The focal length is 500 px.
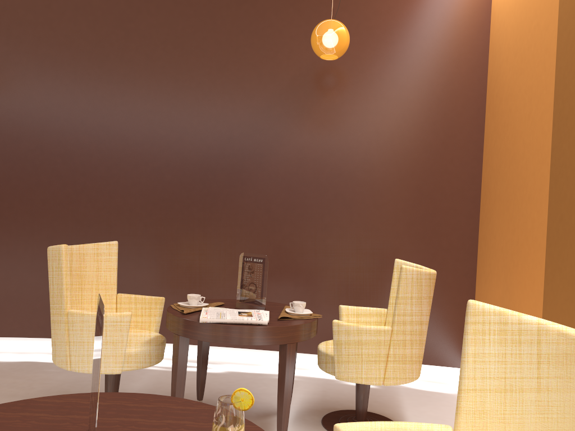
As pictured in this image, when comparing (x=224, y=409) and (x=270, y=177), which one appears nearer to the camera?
(x=224, y=409)

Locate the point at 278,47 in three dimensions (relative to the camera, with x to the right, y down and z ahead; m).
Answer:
(-0.08, -1.48, 4.39)

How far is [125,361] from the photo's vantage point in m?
2.69

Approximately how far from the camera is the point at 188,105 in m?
4.40

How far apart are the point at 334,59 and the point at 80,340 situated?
269 centimetres

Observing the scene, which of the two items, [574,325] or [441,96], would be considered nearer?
[574,325]

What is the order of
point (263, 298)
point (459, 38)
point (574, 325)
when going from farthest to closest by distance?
point (459, 38), point (263, 298), point (574, 325)

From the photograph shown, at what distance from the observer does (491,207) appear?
383 cm

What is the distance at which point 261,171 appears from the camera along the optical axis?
4.37 metres

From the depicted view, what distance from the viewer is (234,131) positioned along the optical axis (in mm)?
4391

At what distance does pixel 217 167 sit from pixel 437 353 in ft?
8.08

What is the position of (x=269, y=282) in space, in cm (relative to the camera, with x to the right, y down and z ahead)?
(-15, 59, 435)

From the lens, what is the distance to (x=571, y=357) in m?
1.15

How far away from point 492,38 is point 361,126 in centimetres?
128

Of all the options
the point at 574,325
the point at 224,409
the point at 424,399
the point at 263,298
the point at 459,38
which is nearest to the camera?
the point at 224,409

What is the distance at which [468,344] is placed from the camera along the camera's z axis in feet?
4.39

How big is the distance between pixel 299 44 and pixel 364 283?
7.13ft

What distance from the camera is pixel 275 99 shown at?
14.4 ft

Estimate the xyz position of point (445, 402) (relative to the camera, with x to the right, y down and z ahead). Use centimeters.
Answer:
(114, 134, 358)

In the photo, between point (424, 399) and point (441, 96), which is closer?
point (424, 399)

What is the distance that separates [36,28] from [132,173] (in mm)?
1469

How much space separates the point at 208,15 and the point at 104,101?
3.90ft

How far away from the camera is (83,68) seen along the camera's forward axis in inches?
170
